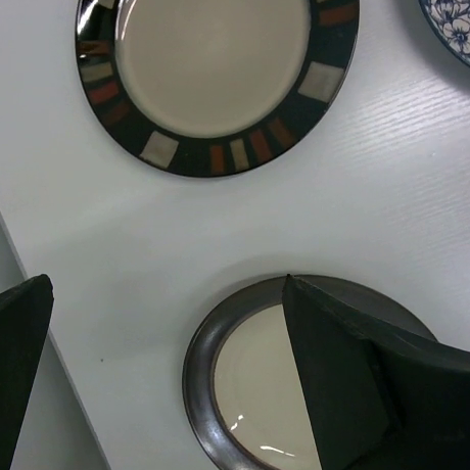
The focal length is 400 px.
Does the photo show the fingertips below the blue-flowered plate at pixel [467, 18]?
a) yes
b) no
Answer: a
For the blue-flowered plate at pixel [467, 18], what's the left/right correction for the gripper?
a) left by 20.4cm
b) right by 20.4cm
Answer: b
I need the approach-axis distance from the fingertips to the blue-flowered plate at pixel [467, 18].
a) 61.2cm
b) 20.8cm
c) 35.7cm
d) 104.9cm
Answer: b
